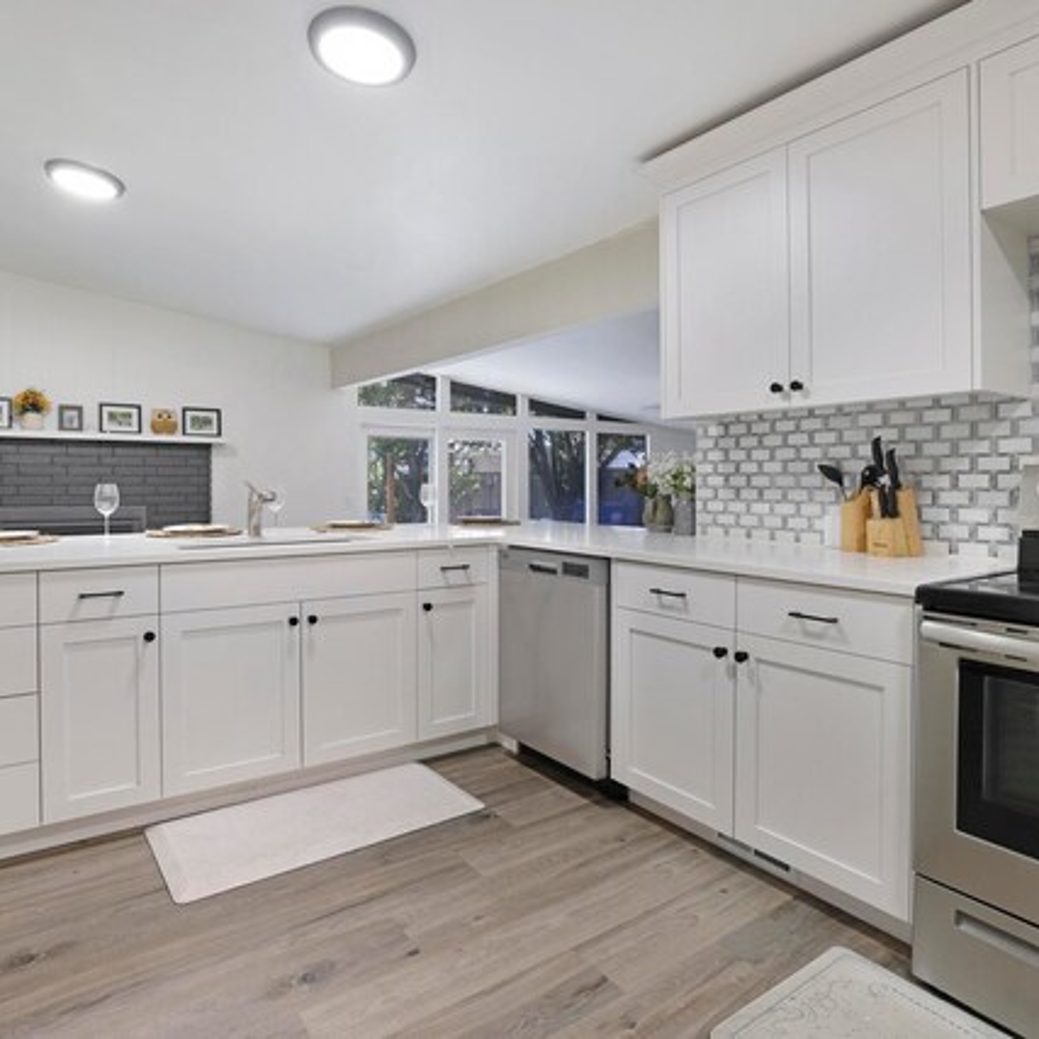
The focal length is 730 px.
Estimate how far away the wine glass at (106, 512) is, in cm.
256.2
